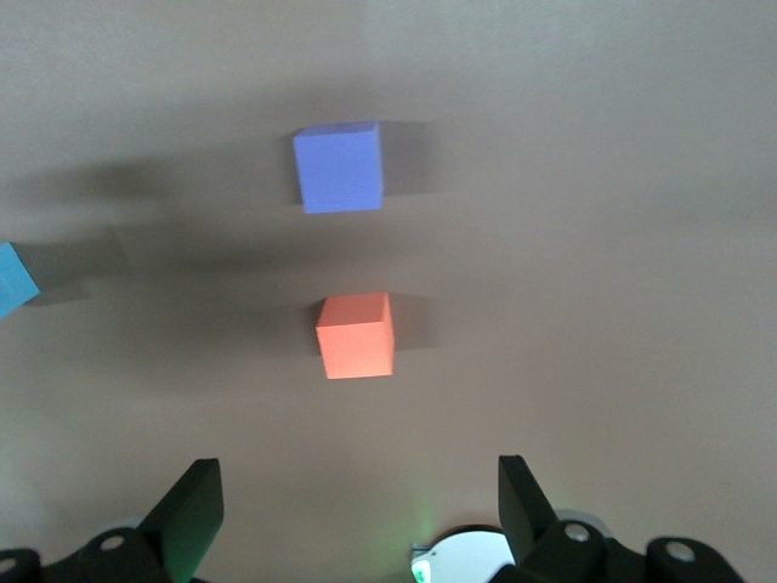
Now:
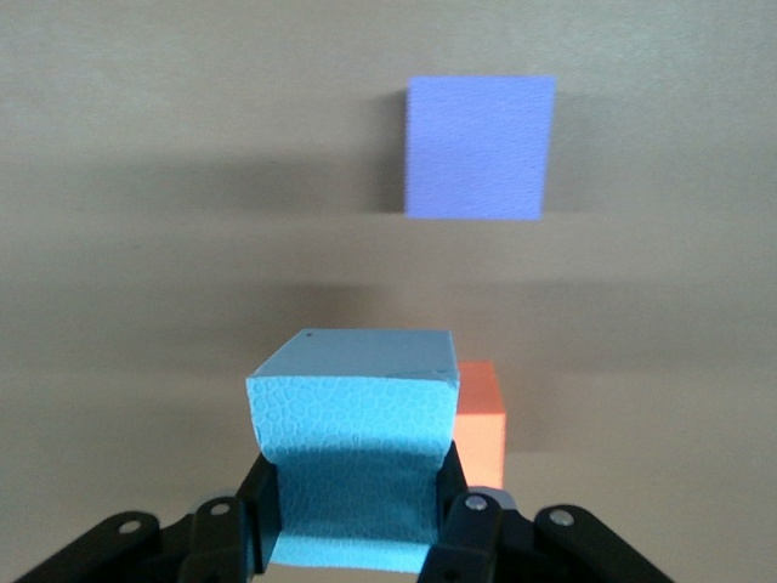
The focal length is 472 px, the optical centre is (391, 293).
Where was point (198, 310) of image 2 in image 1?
[196, 271]
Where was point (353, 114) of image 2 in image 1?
[277, 142]
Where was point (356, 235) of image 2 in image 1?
[290, 217]
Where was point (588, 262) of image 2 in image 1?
[439, 224]
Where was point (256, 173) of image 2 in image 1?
[221, 182]
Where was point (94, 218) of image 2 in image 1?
[122, 217]
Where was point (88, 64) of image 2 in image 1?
[107, 122]
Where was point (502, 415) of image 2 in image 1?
[383, 323]
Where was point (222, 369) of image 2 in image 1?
[217, 308]
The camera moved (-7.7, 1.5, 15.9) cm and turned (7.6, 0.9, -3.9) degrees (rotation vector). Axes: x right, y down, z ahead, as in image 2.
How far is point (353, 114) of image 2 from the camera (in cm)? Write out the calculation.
Same point in image 1: (277, 142)
Lens distortion: small
Without the rotation = (277, 142) rotated by (-7.6, -0.9, 3.9) degrees = (281, 201)
Shift in y = 201 - 114 = 87 px
Pixels from centre = 201 - 293 = -92 px
Depth = (focal length * move down - pixels from centre * move ahead) / shift = (472 * 1.5 - (-92) * 15.9) / 87 = (708 - (-1462.8)) / 87 = 2170.8 / 87 = 25.0 cm
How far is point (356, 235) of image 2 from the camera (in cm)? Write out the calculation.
Same point in image 1: (290, 217)
Lens distortion: small
Without the rotation = (290, 217) rotated by (-7.6, -0.9, 3.9) degrees = (287, 273)
Shift in x = 287 - 356 = -69 px
Pixels from centre = 287 - 391 = -104 px
Depth = (focal length * move right - pixels from centre * move ahead) / shift = (472 * (-7.7) - (-104) * 15.9) / (-69) = (-3634.4 - (-1653.6)) / (-69) = -1980.8 / (-69) = 28.7 cm
